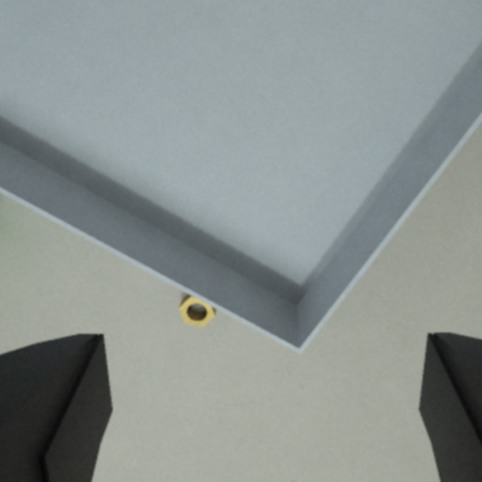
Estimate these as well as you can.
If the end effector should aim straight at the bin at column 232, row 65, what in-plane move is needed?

Left: 2.3cm, up: 2.1cm.

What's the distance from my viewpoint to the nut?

44.7cm.

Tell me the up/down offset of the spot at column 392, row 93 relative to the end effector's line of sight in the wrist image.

Up: 0.2cm.

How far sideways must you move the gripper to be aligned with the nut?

Left: 5.8cm.

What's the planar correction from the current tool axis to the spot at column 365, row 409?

Right: 9.0cm, down: 28.1cm.

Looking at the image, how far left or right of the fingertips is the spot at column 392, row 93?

Right: 9.0cm.

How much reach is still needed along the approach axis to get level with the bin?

30.0cm.

